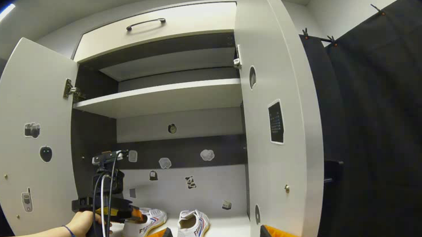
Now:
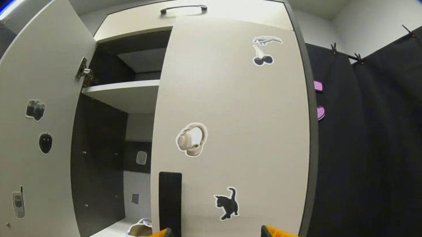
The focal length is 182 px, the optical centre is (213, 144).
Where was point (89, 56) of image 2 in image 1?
[73, 76]
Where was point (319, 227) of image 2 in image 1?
hidden
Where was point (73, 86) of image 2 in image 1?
[64, 104]
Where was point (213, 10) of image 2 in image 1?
[171, 22]
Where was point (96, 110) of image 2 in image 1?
[88, 120]
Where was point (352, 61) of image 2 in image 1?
[325, 43]
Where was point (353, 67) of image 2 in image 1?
[327, 49]
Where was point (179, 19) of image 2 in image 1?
[142, 34]
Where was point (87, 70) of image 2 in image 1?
[73, 88]
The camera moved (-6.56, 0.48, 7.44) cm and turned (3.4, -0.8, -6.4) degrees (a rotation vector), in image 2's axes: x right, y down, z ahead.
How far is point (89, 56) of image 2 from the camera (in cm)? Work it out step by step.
Match in image 1: (73, 76)
Lens distortion: too large to triangulate
Estimated depth ≈ 36.0 cm
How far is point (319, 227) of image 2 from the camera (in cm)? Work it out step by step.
Match in image 1: hidden, so can't triangulate
Estimated depth ≈ 62.3 cm
